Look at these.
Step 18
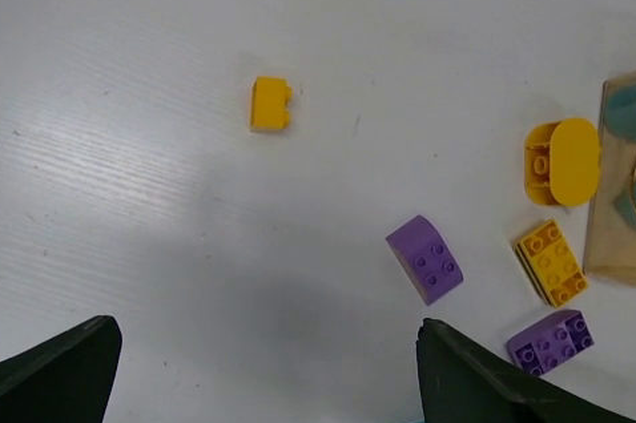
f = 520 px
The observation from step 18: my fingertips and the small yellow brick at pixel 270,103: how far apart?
224 mm.
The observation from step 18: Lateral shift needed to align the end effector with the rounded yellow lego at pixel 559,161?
Right 204 mm.
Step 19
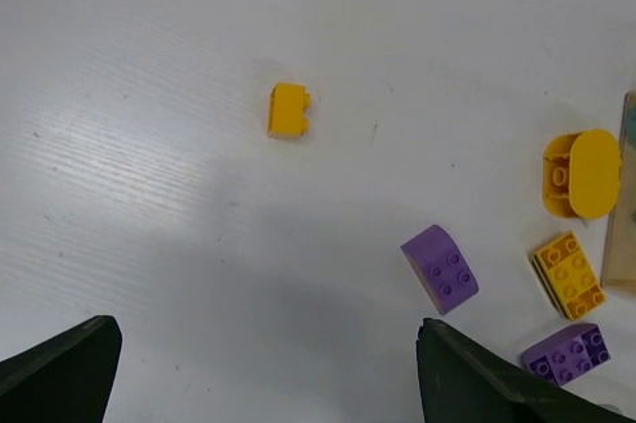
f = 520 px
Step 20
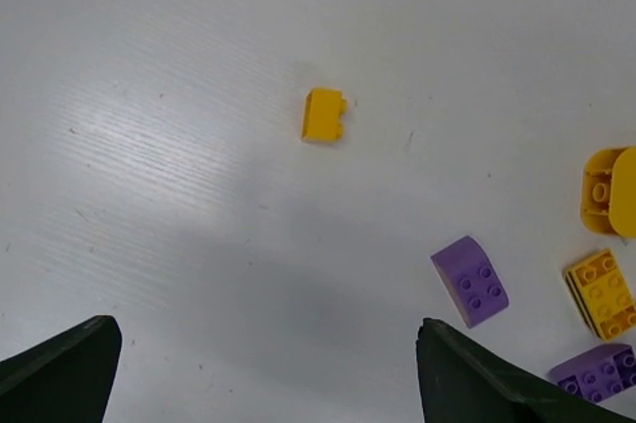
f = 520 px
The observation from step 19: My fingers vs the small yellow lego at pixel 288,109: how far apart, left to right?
Right 11 mm.
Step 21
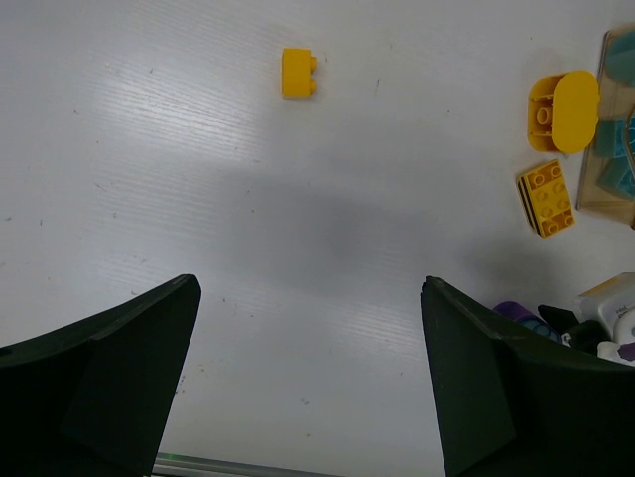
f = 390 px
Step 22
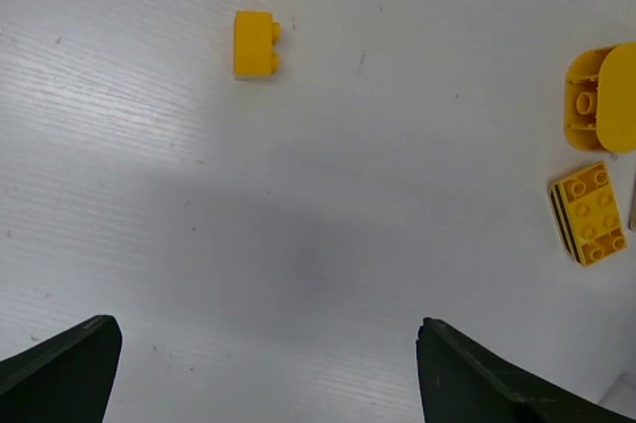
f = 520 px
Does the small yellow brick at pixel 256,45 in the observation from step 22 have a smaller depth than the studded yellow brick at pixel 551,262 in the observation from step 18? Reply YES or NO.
YES.
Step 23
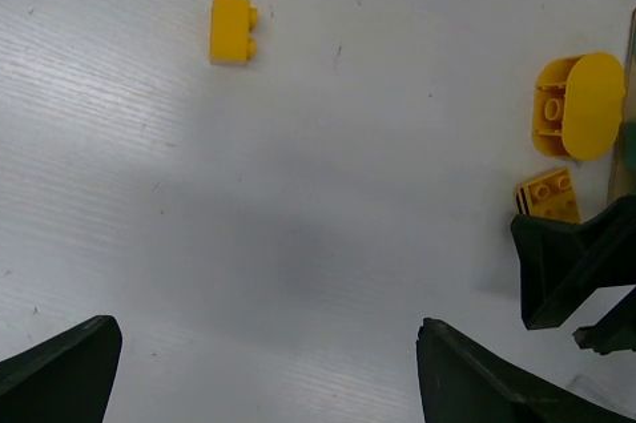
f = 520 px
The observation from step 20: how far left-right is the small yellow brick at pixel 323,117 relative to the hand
Right 33 mm.
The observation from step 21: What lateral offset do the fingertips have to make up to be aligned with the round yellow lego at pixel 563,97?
Right 196 mm.
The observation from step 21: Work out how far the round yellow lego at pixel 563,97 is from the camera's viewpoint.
302 mm.
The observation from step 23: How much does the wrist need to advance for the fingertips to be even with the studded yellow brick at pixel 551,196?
176 mm.
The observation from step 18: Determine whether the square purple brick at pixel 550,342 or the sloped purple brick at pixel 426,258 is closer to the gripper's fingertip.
The sloped purple brick.
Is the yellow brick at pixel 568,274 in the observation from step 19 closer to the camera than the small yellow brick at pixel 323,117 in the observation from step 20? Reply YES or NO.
NO.
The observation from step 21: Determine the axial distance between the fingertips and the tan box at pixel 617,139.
195 mm.
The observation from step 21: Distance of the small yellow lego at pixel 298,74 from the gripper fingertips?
184 mm.
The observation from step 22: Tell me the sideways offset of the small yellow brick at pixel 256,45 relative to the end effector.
Left 7 mm.
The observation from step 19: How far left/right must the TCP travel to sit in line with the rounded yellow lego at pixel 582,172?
Right 218 mm.
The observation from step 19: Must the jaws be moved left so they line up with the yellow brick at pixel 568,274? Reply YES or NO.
NO.
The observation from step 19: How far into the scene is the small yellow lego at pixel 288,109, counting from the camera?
335 mm.
